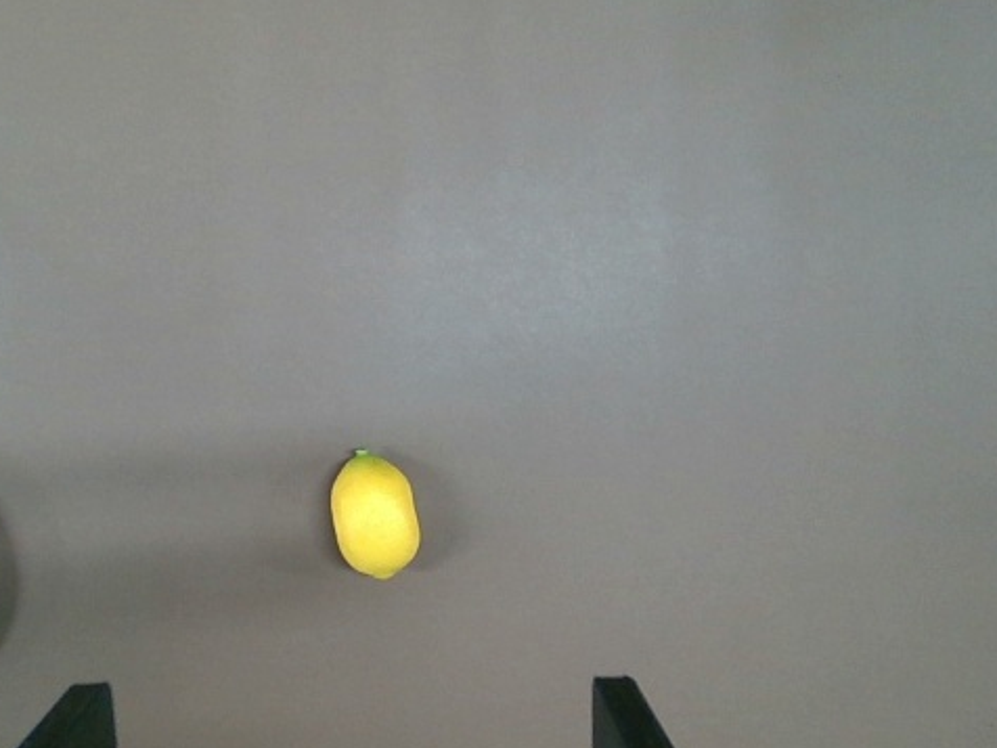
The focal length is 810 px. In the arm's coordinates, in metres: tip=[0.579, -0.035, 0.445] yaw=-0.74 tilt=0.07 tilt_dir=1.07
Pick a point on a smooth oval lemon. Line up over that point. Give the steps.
Smooth oval lemon: pixel (378, 537)
Where the gripper would land: (399, 446)
Gap right in the picture ≈ -0.014 m
Gap up in the picture ≈ -0.056 m
Picture right, in the arm's axes = (cos(yaw), sin(yaw)) = (cos(-0.74), sin(-0.74)) = (0.738, -0.674)
Picture up, in the arm's axes = (-sin(yaw), cos(yaw)) = (0.674, 0.738)
Move = gap right × picture right + gap up × picture up = -0.014 × (0.738, -0.674) + (-0.056) × (0.674, 0.738) = (-0.048, -0.032) m
New position = tip + move = (0.579, -0.035) + (-0.048, -0.032) = (0.531, -0.067) m
Length of the move = √((-0.048)² + (-0.032)²) = 0.058 m
Lined up before the move (within 0.02 m)? 0.058 ≥ 0.02, so no
